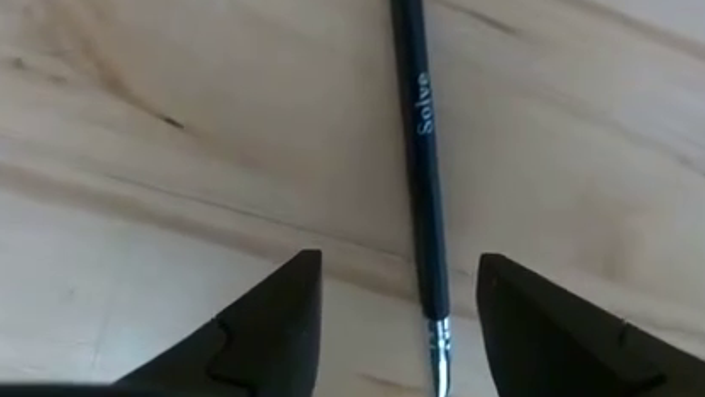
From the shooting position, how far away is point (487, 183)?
113 mm

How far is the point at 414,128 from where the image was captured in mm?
106

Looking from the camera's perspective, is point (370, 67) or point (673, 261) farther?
point (673, 261)

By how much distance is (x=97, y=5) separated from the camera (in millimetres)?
95

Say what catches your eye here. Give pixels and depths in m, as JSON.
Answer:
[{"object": "paintbrush", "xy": [416, 161], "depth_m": 0.110}]

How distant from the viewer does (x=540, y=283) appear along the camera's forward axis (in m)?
0.09

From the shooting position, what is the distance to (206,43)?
9.9cm

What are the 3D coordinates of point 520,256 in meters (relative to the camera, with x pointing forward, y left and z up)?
(0.122, -0.037, -0.013)

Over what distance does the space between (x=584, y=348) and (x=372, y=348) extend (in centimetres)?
7.0

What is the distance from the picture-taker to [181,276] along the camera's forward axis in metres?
0.12

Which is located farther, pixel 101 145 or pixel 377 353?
pixel 377 353

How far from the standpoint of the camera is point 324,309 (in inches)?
5.00

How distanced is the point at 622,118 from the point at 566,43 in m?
0.02

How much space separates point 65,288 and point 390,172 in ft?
0.25

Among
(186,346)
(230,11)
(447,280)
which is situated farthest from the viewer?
(447,280)

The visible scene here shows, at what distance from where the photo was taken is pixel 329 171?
0.11 metres

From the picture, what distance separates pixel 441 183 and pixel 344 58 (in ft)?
0.11

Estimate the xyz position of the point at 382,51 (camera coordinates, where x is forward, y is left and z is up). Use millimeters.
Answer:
(100, -5, 27)
